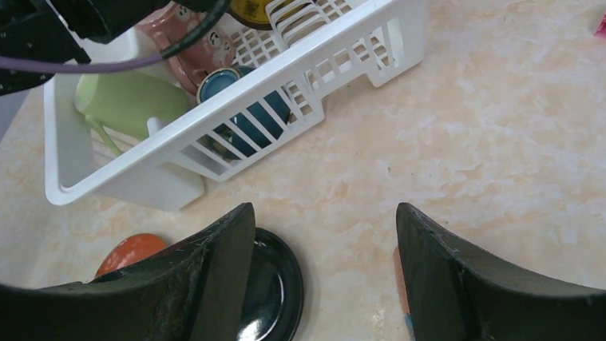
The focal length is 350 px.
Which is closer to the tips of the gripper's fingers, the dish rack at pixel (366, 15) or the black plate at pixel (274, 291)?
dish rack
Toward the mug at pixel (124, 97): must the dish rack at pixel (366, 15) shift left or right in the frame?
left
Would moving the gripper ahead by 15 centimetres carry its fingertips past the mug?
No
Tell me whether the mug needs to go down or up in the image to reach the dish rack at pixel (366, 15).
up
